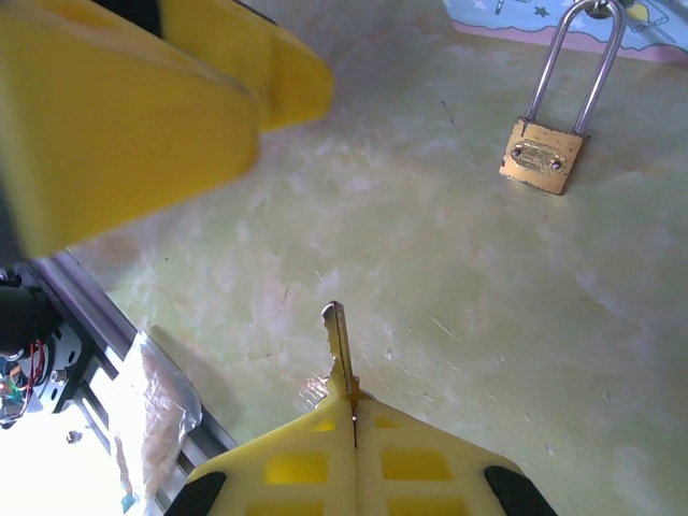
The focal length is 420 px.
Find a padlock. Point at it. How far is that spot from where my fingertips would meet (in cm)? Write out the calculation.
Where the fingertips would meet: at (354, 422), depth ≈ 9.3 cm
Padlock: at (541, 155), depth ≈ 17.5 cm
Ahead = object depth − fingertip depth = 17.5 − 9.3 = 8.2 cm
Right of the fingertips ≈ 8.0 cm
Down from the fingertips ≈ -8.0 cm
Total distance = √(ahead² + right² + down²) = √(8.2² + 8.0² + (-8.0)²) = 14.0 cm
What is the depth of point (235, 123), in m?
0.068
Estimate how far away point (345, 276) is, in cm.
23.4
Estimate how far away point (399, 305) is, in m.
0.214
